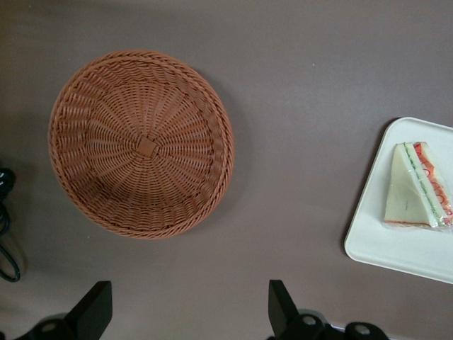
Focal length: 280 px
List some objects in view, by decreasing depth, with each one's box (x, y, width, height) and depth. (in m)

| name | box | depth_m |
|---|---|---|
| white tray | [345, 118, 108, 165] | 0.498 |
| brown wicker basket | [49, 50, 185, 189] | 0.456 |
| wrapped sandwich | [384, 142, 69, 88] | 0.399 |

